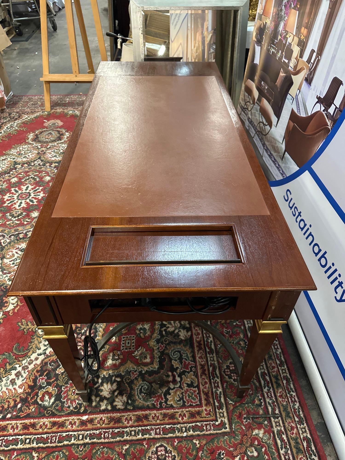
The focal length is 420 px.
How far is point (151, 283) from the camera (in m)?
1.109
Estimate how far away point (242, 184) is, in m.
1.414
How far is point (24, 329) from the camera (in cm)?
184.0
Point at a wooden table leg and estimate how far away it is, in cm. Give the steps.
Pixel: (67, 354)
Endpoints: (54, 326), (87, 399)
Size in pixels = sqrt((87 - 54)^2 + (399 - 326)^2) = 80 px
Physical size ≈ 25.7 cm
Distance = focal length * physical size / size in pixels = 420 * 25.7 / 80 = 134.9 cm
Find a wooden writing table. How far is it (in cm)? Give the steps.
Pixel: (160, 218)
Endpoints: (86, 398), (157, 64)
Size in pixels = sqrt((157 - 86)^2 + (398 - 64)^2) = 341 px
Physical size ≈ 104.8 cm
Distance = focal length * physical size / size in pixels = 420 * 104.8 / 341 = 129.1 cm
